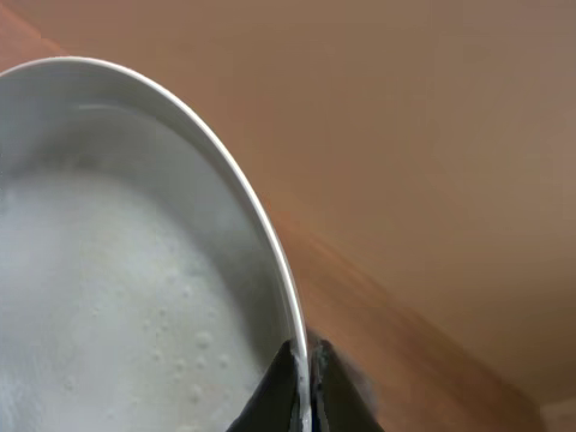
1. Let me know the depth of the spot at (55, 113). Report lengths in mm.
approximately 135 mm
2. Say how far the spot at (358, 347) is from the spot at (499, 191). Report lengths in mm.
approximately 304 mm
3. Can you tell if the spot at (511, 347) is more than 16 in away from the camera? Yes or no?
yes
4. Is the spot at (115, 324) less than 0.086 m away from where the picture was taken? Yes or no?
no
